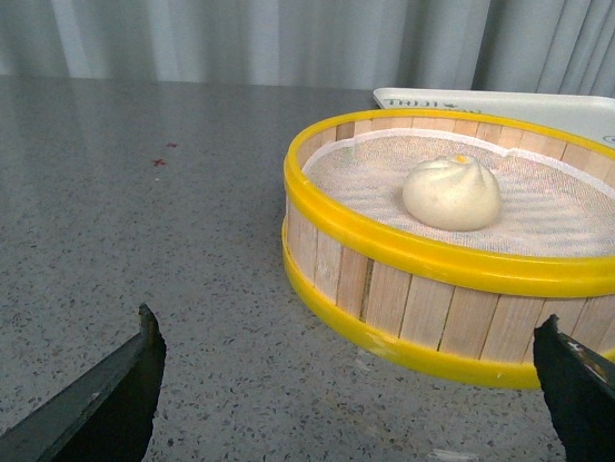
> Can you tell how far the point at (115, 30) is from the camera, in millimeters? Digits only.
683
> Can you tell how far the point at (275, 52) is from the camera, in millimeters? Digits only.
685
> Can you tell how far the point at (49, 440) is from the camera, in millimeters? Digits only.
63
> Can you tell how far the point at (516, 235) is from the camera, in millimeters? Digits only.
264
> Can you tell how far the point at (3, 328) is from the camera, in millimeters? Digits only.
215
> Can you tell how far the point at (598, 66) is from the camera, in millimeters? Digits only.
693
